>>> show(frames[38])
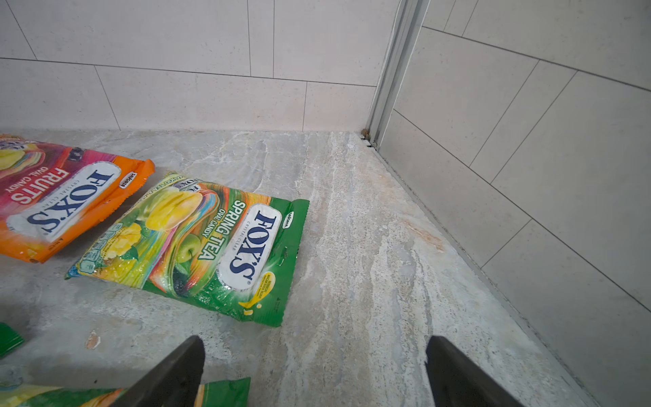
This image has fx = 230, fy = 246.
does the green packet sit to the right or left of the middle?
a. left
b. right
a
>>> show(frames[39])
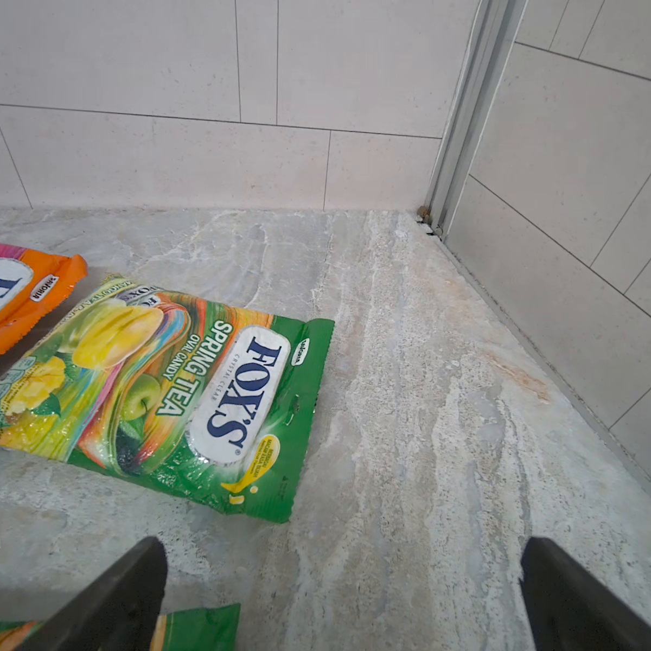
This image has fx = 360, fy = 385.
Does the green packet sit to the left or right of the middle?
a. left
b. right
a
